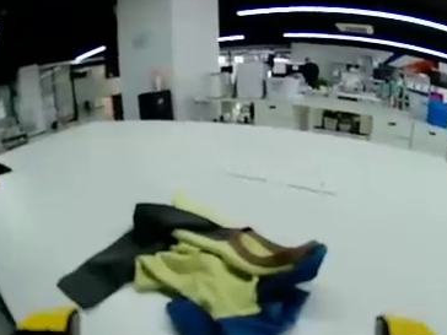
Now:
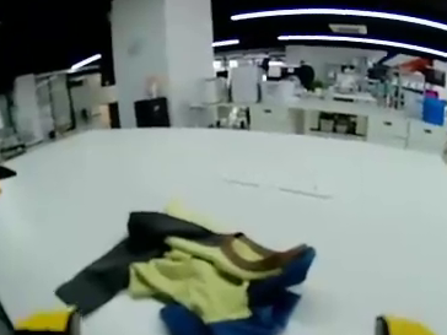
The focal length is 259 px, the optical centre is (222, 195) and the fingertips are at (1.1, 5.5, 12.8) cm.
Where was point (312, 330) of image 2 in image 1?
[321, 328]
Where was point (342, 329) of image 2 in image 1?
[348, 327]
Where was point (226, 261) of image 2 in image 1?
[235, 256]
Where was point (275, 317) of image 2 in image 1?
[285, 313]
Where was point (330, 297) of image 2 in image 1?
[337, 294]
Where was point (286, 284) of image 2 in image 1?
[296, 280]
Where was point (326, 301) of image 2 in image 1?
[332, 298]
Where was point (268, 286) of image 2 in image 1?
[278, 282]
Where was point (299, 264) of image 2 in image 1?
[310, 261]
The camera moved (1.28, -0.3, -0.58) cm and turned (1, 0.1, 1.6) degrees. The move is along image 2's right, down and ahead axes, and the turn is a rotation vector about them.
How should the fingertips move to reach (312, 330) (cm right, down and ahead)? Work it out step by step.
Same point in image 1: (321, 328)
Lens distortion: too large to triangulate
Depth ≈ 24.9 cm
Right of the camera ≈ 10.1 cm
Down from the camera ≈ 15.2 cm
Offset = (right, down, depth) - fingertips = (10.1, 15.2, 24.9) - (1.1, 5.5, 12.8) = (9.0, 9.7, 12.1) cm
Is that point where the fingertips would close? no
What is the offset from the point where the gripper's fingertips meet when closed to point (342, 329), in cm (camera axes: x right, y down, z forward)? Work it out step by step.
Same point in image 1: (348, 327)
Lens distortion: too large to triangulate
Depth ≈ 24.2 cm
Right of the camera ≈ 13.5 cm
Down from the camera ≈ 15.2 cm
Offset = (right, down, depth) - fingertips = (13.5, 15.2, 24.2) - (1.1, 5.5, 12.8) = (12.4, 9.7, 11.4) cm
Is that point where the fingertips would close? no
